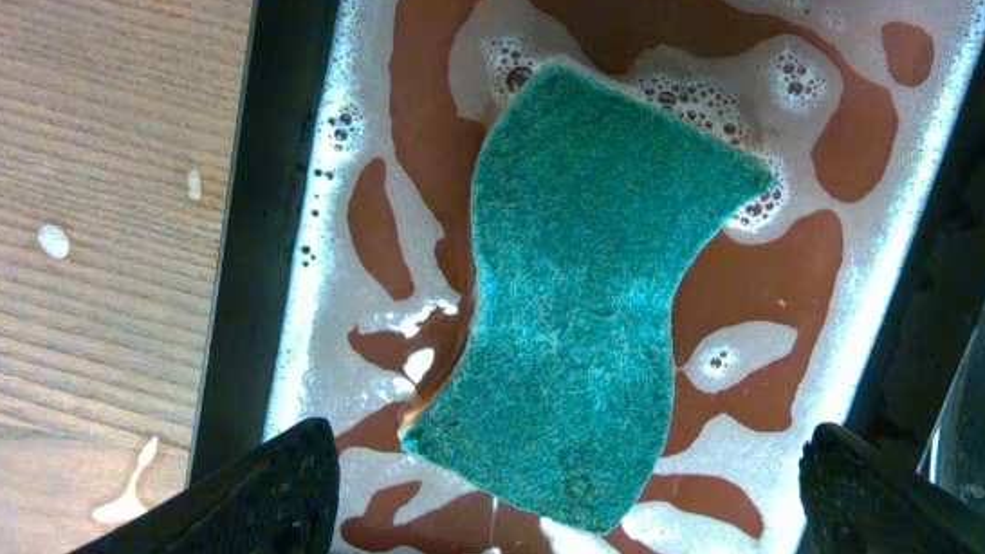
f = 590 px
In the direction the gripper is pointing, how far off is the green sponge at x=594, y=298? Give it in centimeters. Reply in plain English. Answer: About 6.4 centimeters, forward only.
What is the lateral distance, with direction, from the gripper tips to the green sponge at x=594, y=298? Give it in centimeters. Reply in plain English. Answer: Maybe 0.7 centimeters to the right.
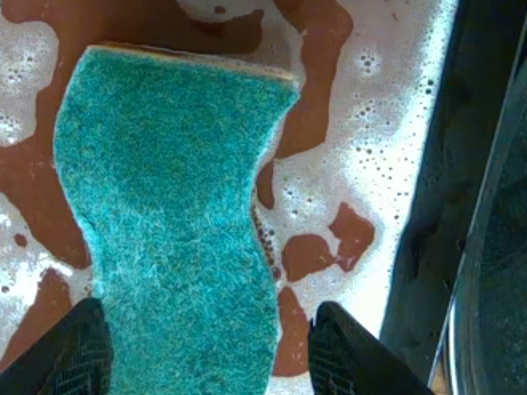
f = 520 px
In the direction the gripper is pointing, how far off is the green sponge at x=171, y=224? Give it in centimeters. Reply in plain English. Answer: About 6.2 centimeters, forward only.
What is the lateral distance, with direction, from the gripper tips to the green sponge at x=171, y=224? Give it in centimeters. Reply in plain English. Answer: Maybe 1.1 centimeters to the left.
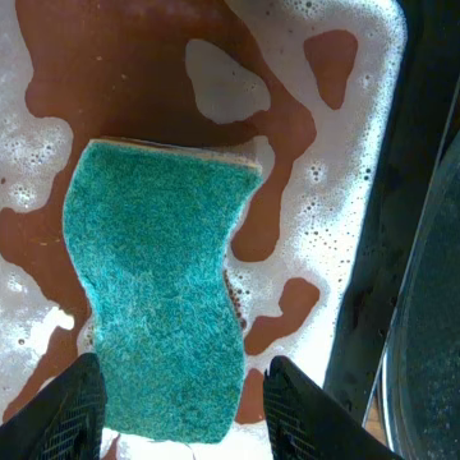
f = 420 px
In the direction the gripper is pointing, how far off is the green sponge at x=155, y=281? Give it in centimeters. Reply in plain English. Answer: About 6.2 centimeters, forward only.
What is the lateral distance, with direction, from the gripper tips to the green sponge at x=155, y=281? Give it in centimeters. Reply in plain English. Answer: Maybe 1.1 centimeters to the left.
